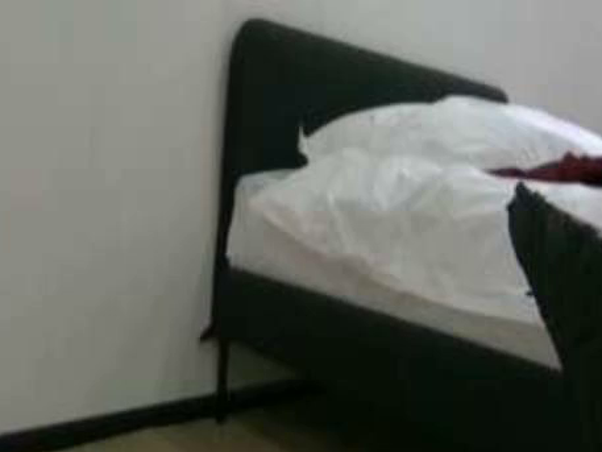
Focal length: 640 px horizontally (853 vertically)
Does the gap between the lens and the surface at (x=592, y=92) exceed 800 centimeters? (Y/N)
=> N
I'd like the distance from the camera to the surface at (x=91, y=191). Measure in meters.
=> 1.506 meters
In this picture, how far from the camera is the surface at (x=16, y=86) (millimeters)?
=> 1347 millimeters
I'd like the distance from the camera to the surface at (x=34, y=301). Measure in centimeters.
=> 142.2 centimeters
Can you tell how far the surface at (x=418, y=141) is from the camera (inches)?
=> 65.6 inches
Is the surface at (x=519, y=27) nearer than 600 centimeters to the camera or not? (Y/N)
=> Y
